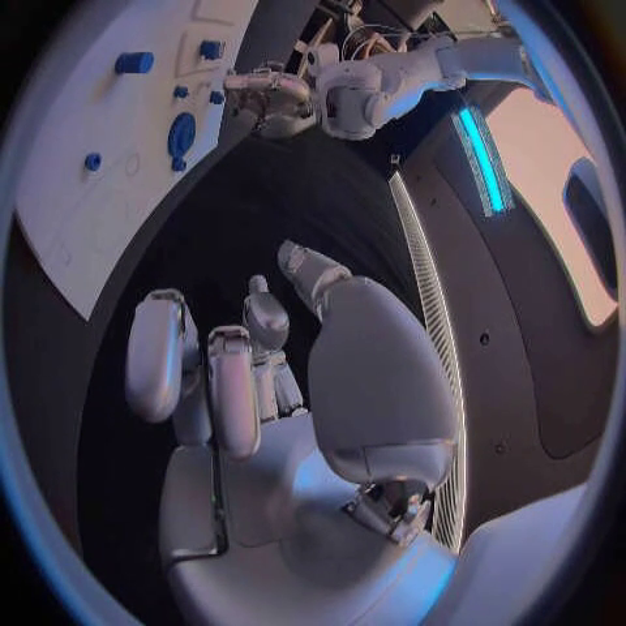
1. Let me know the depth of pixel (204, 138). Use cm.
25.0cm
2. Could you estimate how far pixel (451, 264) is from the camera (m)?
1.176m
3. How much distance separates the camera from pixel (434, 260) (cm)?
133.9cm
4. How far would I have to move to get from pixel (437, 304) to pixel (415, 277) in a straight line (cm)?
36.7cm
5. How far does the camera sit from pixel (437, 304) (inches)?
47.8in
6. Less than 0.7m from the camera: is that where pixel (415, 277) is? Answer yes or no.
no
